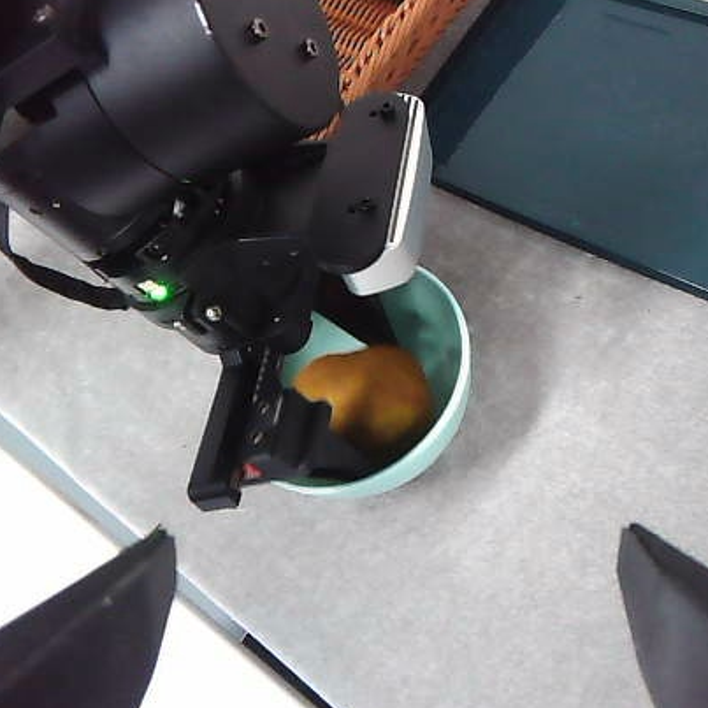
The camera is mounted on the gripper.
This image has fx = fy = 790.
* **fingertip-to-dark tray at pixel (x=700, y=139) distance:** 358 millimetres
